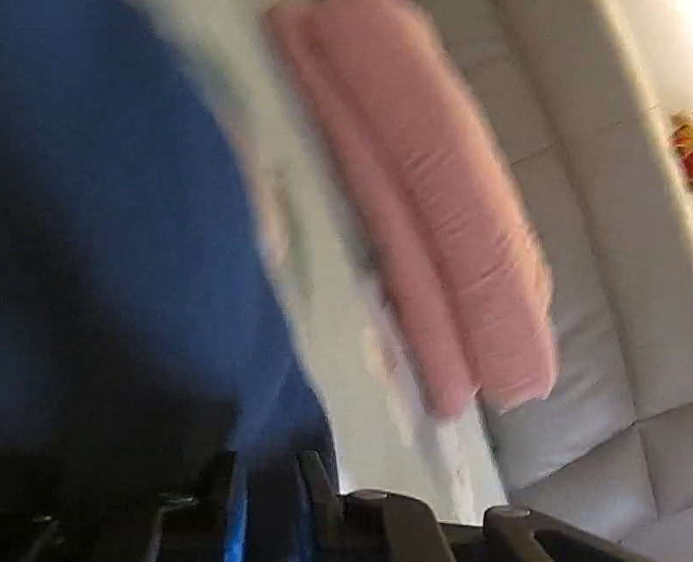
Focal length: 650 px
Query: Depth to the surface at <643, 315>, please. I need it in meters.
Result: Maybe 1.332 meters.
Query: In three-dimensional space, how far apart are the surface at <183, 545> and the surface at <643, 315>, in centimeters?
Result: Just about 142.0 centimeters.
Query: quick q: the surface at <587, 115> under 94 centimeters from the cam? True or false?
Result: False
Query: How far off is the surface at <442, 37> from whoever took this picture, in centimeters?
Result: I'd estimate 124.2 centimeters.
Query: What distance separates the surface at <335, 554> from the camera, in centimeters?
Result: Its depth is about 9.6 centimeters.
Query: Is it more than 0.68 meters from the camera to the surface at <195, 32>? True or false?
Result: False
